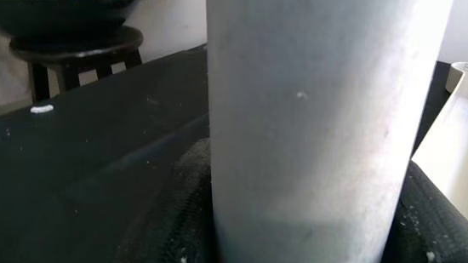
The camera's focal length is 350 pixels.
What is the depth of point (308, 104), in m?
0.051
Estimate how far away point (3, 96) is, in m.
0.809
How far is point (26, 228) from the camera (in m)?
0.219
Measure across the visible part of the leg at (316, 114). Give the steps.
Real size ≈ 3.5 cm
Edge pixels: (209, 114), (420, 114)
Size in pixels = 420 - 209 = 211 px
